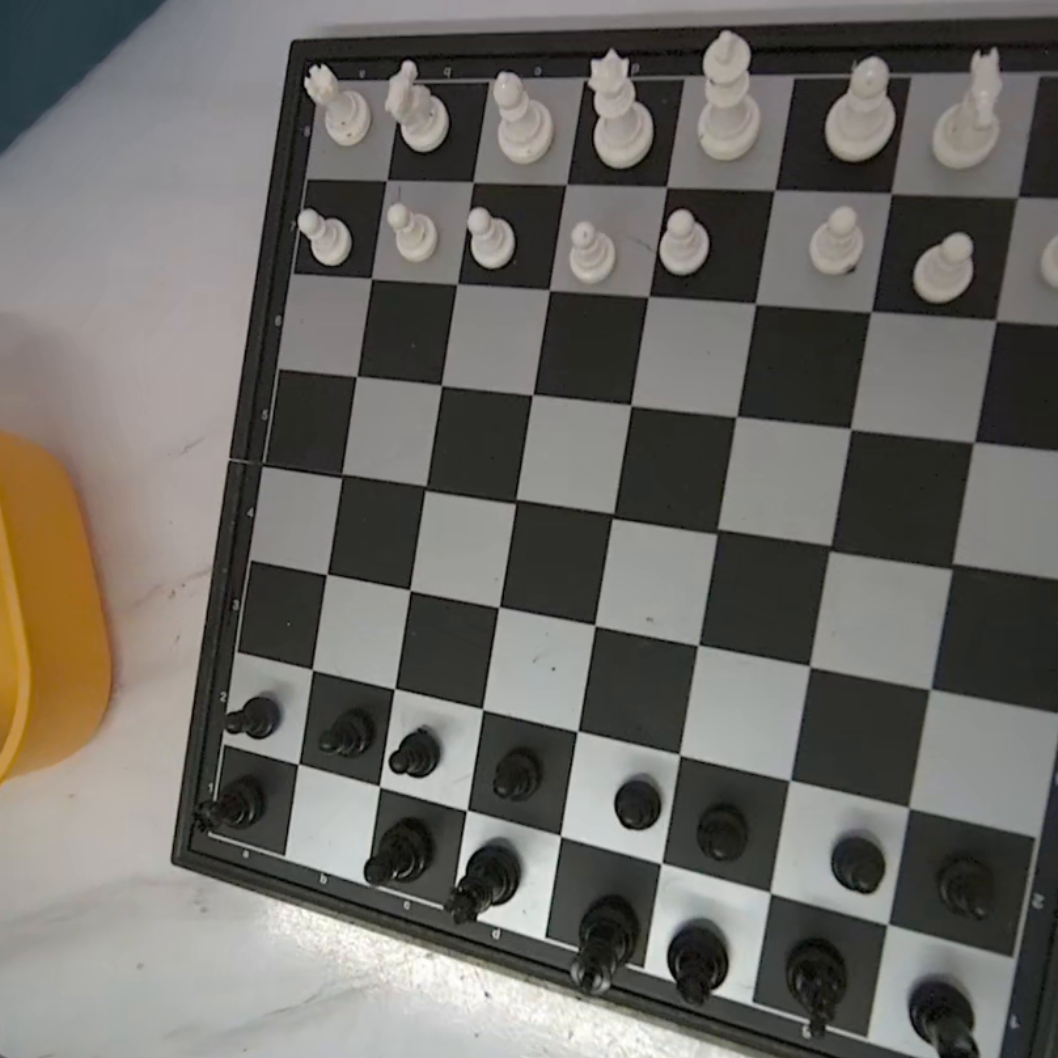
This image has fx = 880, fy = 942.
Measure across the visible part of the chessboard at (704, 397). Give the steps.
True size ≈ 30.0 cm
Edges: (593, 995), (774, 25)
Size in pixels = √((774 − 593)² + (995 − 25)²) = 987 px
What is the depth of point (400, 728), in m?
0.334
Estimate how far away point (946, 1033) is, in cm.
25.7
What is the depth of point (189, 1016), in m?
0.387
